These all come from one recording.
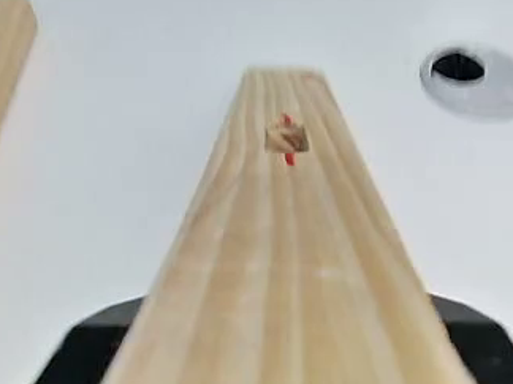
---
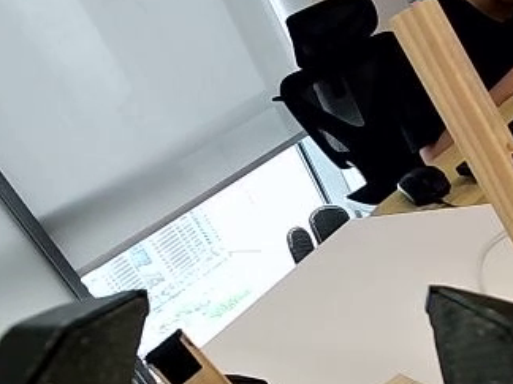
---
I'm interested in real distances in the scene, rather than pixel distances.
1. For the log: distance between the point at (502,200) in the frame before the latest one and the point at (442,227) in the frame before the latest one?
Somewhere around 3.3 cm.
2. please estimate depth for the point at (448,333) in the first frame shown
Approximately 7.0 cm.
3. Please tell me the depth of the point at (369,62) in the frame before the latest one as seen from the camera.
I'd estimate 26.7 cm.
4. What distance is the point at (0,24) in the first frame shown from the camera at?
Close to 24.2 cm.
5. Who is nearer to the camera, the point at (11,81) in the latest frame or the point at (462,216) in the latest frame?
It's the point at (462,216) in the latest frame.
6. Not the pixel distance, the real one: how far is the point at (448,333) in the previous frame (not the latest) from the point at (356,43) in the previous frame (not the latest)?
The distance is about 23.4 cm.
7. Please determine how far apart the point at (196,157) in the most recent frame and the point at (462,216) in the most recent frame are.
Somewhere around 117.1 cm.
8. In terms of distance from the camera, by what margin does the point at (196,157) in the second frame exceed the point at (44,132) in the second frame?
Around 24.1 cm, I think.
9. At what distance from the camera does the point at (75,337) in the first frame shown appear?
About 7.3 cm from the camera.
